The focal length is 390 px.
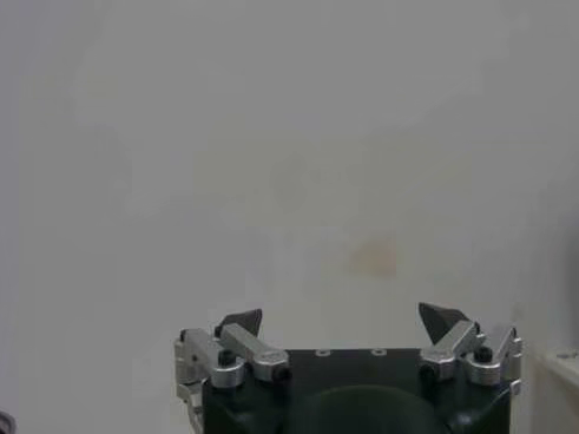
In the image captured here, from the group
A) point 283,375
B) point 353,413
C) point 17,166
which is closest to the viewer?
point 353,413

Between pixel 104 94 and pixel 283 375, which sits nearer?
pixel 283 375

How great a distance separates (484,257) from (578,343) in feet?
0.640

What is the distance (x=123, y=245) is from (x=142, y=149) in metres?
0.148

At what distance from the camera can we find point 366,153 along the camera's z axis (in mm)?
576

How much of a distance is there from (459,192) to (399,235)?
111mm

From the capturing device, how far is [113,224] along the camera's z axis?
610 mm

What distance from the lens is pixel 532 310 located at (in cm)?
55.2

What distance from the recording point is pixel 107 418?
1.980 ft

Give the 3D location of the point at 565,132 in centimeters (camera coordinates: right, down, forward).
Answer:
(41.8, -12.8, 55.2)

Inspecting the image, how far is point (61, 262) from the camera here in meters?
0.617

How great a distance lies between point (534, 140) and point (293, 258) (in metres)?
0.406

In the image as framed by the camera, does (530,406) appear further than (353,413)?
Yes

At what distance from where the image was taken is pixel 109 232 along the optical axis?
0.610 meters

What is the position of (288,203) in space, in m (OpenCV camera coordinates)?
(0.000, -0.020, 0.585)

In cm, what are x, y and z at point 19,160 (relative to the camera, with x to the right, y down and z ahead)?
(-40.9, -8.5, 62.7)

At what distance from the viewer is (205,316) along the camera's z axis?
0.593 metres

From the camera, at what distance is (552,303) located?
549 millimetres

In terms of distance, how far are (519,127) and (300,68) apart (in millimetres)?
342

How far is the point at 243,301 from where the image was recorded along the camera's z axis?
58.9cm

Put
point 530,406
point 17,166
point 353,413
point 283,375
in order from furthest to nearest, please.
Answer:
point 17,166 > point 530,406 > point 283,375 > point 353,413

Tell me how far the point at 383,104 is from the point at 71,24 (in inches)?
19.24

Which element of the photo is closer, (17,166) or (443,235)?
(443,235)
